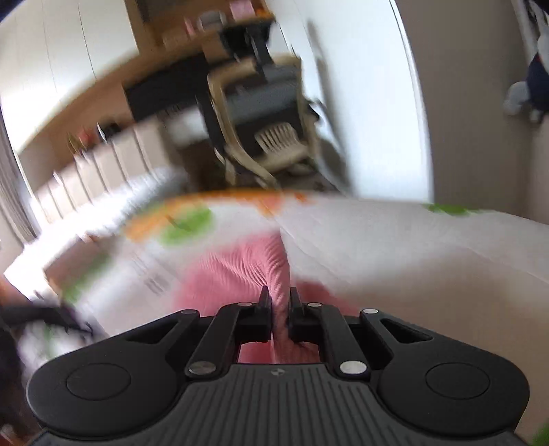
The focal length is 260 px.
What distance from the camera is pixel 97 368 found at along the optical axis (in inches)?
1.82

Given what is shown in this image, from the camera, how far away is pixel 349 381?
0.05 m

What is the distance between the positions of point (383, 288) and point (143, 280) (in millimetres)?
378

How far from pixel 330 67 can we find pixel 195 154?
1161 mm

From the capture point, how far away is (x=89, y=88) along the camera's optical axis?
1.31 metres

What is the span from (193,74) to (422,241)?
1.99 meters

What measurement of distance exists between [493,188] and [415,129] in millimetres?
386

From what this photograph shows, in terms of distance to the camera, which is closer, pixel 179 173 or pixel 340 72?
pixel 340 72

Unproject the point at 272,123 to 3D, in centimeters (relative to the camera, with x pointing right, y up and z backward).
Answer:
(-2.4, 52.3, -113.8)

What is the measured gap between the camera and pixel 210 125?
3.147 ft

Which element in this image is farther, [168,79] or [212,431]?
[168,79]

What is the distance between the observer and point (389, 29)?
1.391 feet

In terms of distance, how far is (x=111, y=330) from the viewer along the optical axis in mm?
309

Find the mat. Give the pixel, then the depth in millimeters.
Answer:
(395,247), 270 millimeters

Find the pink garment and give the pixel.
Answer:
(240,274)

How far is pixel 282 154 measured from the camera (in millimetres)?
1165

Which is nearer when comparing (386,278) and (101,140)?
(386,278)

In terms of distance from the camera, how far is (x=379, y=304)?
0.720 ft

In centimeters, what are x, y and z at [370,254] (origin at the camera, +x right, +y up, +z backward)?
(10.5, -2.4, -27.7)

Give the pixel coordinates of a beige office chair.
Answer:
(264,113)
